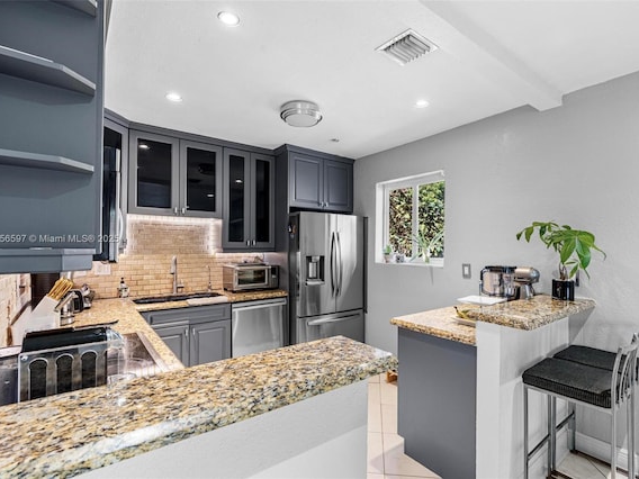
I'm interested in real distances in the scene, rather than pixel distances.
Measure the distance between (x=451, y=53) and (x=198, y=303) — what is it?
2.71 m

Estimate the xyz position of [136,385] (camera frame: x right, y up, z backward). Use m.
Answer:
(-0.39, -0.31, -0.76)

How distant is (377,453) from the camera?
229 cm

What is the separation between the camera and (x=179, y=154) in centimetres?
336

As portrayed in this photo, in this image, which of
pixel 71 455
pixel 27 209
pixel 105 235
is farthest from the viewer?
pixel 105 235

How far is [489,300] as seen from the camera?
2215 millimetres

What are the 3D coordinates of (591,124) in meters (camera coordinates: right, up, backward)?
(1.80, 0.76, -2.20)

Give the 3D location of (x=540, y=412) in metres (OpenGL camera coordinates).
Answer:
(1.32, -1.03, -2.00)

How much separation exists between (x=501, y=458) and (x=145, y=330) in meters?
2.12

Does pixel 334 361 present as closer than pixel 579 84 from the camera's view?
Yes

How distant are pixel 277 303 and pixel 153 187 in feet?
5.31

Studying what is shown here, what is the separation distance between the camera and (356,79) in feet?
7.21

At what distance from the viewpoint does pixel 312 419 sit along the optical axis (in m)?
0.85

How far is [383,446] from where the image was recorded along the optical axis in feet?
7.75

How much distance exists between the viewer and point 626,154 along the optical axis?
204 centimetres

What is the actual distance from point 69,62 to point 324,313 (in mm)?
3125

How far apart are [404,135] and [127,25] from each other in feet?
7.61

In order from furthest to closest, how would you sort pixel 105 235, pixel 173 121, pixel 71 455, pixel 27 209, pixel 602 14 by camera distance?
pixel 173 121
pixel 602 14
pixel 105 235
pixel 27 209
pixel 71 455

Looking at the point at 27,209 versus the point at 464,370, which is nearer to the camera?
the point at 27,209

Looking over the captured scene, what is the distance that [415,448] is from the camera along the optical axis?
215 centimetres

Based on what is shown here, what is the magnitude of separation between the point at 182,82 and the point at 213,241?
1.88 metres

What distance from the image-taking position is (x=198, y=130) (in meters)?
3.30

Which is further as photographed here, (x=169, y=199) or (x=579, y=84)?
(x=169, y=199)
